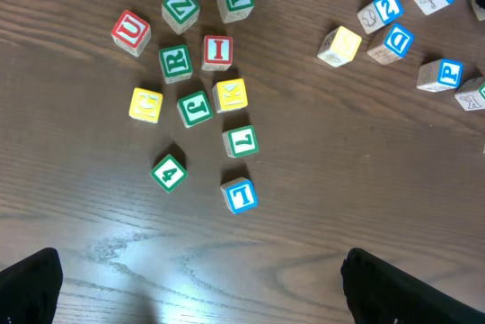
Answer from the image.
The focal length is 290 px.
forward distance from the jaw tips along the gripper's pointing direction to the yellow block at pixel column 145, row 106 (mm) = 228
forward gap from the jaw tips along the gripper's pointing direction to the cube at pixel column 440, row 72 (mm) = 284
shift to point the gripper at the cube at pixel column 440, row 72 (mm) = 285 to the right; 17 up
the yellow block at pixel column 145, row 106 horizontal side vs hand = left
